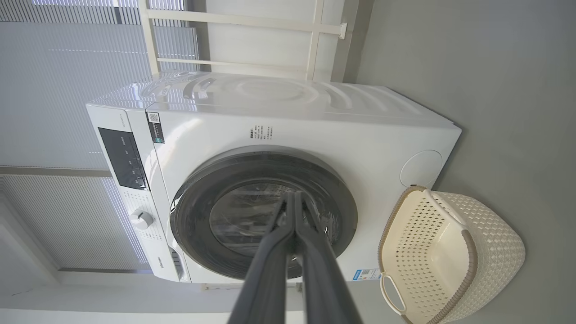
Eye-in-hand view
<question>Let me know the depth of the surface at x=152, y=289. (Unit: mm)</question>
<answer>The camera is 1688 millimeters from the surface at x=152, y=289.</answer>
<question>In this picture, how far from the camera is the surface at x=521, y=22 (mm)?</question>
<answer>I'd estimate 363 millimeters.</answer>
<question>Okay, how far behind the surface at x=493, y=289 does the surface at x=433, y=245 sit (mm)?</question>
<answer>The surface at x=433, y=245 sits 217 millimeters further back.</answer>
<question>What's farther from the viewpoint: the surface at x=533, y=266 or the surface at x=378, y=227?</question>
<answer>The surface at x=378, y=227 is farther.</answer>
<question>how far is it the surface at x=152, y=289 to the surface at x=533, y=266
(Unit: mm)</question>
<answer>Looks like 2144 millimeters.</answer>
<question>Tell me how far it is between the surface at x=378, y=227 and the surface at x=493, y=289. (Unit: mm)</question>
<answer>299 millimeters or so.</answer>
